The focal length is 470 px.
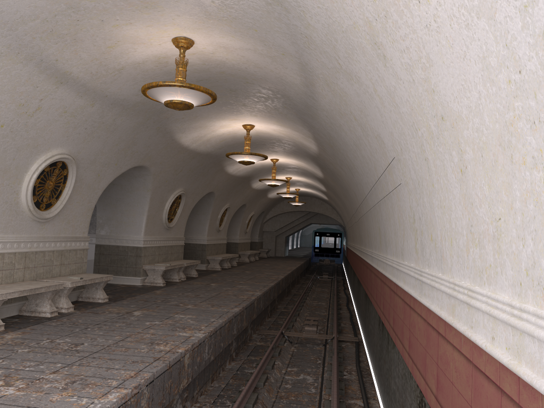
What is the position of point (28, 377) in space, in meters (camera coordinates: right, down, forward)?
(-2.26, 1.62, 4.39)

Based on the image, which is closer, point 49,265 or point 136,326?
point 136,326

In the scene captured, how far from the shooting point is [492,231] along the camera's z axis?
204cm

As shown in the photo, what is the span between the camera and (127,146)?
940 centimetres

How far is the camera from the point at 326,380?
788 cm

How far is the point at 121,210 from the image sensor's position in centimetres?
1214

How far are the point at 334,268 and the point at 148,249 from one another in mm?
26475

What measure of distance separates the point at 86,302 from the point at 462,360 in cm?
789

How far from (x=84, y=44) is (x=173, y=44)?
1167mm

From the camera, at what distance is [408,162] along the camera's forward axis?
378 cm

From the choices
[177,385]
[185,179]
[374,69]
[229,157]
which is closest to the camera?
[374,69]

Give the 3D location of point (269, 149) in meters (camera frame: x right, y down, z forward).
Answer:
(-0.07, -1.65, 14.24)

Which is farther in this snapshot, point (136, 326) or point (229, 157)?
point (229, 157)

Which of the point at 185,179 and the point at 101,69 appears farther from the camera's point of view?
the point at 185,179

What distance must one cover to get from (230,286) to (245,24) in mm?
8577

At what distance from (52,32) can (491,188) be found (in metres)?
5.36

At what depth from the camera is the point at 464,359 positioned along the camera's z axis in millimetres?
2494

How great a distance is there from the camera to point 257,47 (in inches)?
237

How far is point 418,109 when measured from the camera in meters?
2.95

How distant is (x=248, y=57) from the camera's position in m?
6.57

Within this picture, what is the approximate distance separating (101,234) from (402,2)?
11.2m

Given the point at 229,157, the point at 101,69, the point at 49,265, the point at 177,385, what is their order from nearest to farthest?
the point at 177,385 → the point at 101,69 → the point at 49,265 → the point at 229,157

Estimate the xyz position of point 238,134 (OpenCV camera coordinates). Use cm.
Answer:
(-85, -178, 1211)
